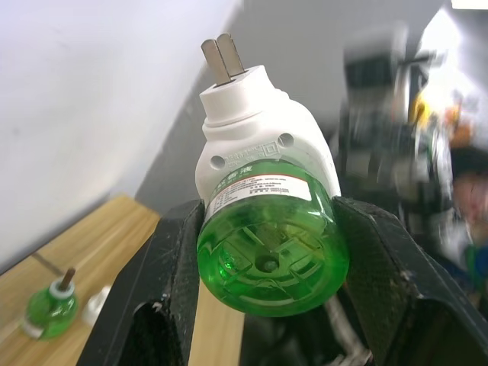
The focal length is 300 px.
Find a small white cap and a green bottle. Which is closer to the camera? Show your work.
Small white cap: pixel (94, 306), depth ≈ 35.0 cm
Green bottle: pixel (273, 257), depth ≈ 8.5 cm
Comparison: 8.5 < 35.0
Closer: green bottle
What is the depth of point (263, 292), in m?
0.091
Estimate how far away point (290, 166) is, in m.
0.094
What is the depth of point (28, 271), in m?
0.352
